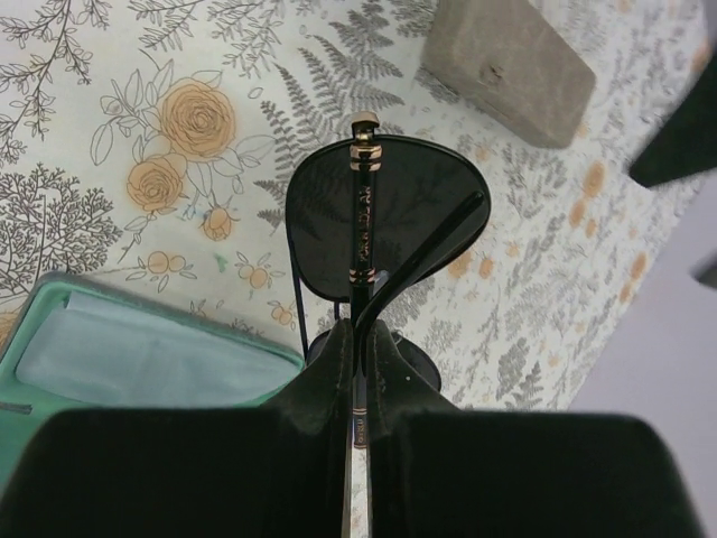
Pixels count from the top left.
Seen from the camera, of the closed beige case at column 510, row 67 and the light-blue cloth at column 134, row 359 the further one is the closed beige case.
Measured from the camera, the closer of point column 674, row 291 and point column 319, row 219 is point column 319, row 219.
Point column 44, row 322 appears at a camera distance of 21.6 cm.
The segment joining the closed beige case at column 510, row 67 and the light-blue cloth at column 134, row 359 has a length of 30.4 cm.
